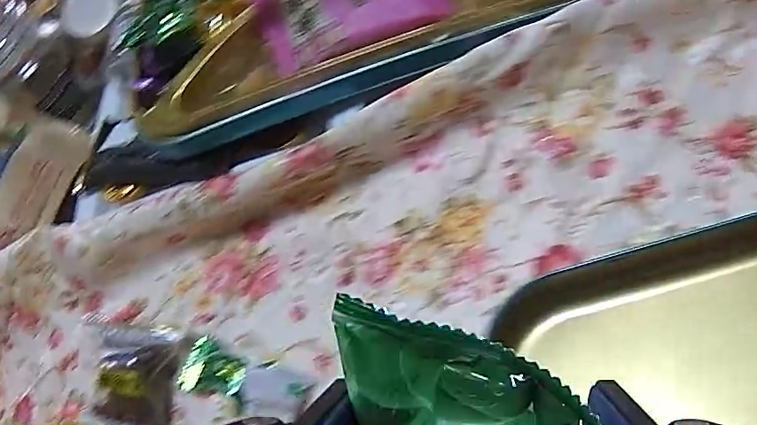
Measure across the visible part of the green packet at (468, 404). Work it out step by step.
Actual size ≈ 4.3 cm
Edge pixels: (354, 410), (580, 400)
Size in pixels = √((580 − 354)² + (410 − 400)²) = 226 px
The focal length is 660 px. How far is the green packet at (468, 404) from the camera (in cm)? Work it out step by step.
Distance from the camera = focal length × actual size ÷ size in pixels = 660 × 4.3 ÷ 226 = 12.6 cm
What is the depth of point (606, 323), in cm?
29.1
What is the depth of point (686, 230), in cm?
30.1
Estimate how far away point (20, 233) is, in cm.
37.4
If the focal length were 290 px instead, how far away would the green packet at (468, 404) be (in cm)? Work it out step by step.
Distance from the camera = focal length × actual size ÷ size in pixels = 290 × 4.3 ÷ 226 = 5.5 cm
